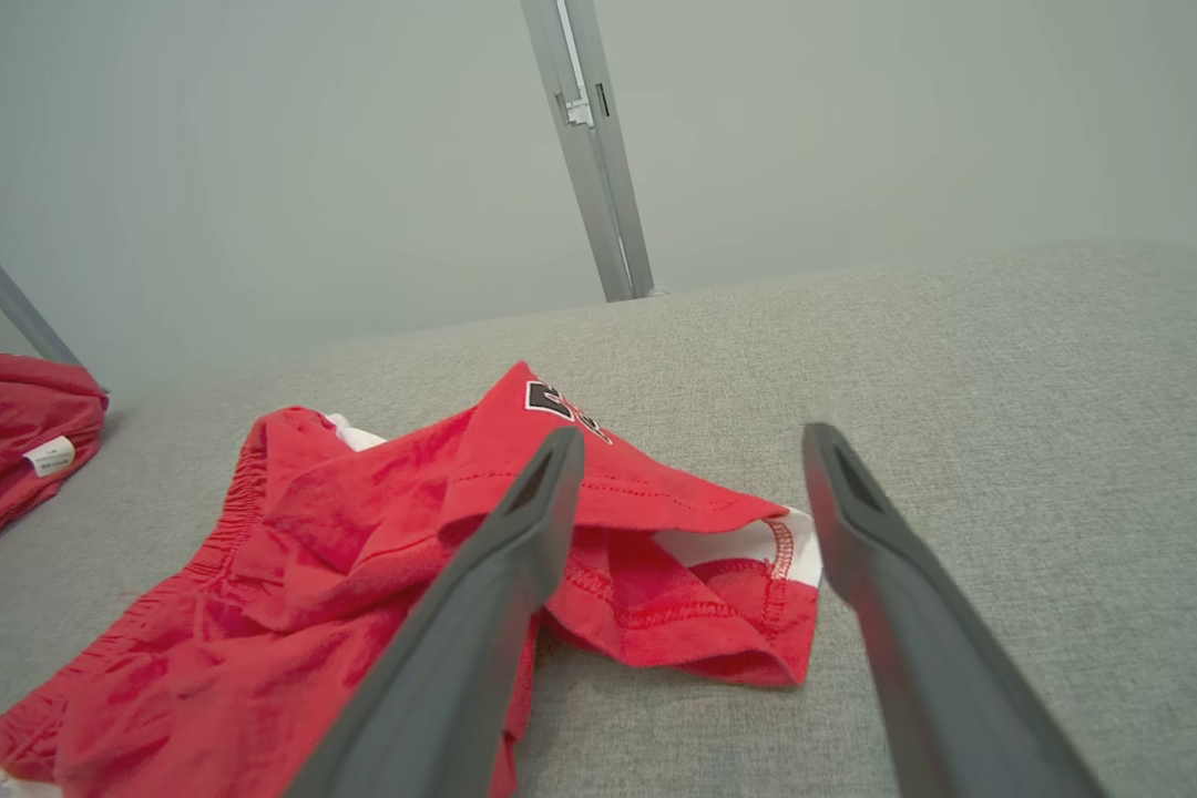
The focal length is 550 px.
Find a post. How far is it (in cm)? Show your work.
Position in the image: (590, 145)
Edges: (562, 153), (623, 139)
Apparent size = √((623 − 562)² + (153 − 139)²) = 63 px
Actual size ≈ 7.8 cm
Distance = focal length × actual size ÷ apparent size = 550 × 7.8 ÷ 63 = 68.1 cm
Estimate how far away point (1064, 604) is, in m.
0.176
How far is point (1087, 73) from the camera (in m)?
0.578
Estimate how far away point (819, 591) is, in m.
0.195
